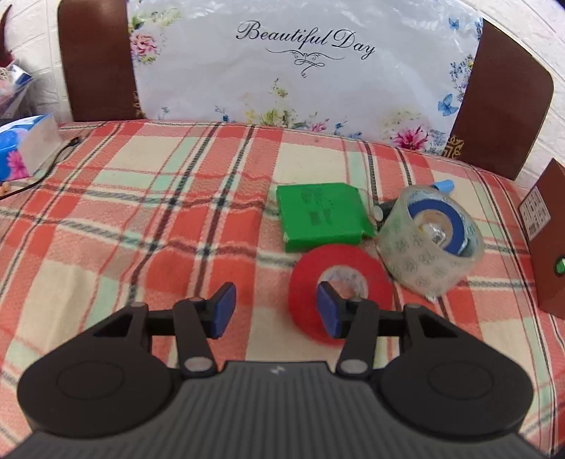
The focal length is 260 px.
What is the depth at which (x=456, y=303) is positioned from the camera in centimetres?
18.0

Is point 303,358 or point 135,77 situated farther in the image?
point 135,77

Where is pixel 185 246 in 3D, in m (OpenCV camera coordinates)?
(-0.069, 0.015, 0.197)

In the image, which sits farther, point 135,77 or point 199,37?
point 135,77

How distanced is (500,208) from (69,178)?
56.7 cm

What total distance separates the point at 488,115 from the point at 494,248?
0.223m

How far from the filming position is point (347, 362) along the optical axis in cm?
6.2

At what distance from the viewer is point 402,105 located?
1.002ft

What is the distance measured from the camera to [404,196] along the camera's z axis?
0.192 metres

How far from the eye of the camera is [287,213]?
0.201 metres

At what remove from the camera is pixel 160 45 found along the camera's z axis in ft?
0.866

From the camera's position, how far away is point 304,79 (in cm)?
29.9

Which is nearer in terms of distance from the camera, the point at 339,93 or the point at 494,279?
the point at 494,279

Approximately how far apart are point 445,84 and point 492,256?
236mm

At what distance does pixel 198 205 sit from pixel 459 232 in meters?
0.221

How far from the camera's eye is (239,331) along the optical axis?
6.31 inches

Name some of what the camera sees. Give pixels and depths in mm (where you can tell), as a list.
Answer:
- big clear tape roll [429,244]
- blue roll [436,222]: 180 mm
- flat green box [323,215]: 201 mm

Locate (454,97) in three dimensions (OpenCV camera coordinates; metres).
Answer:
(0.258, -0.188, 0.278)
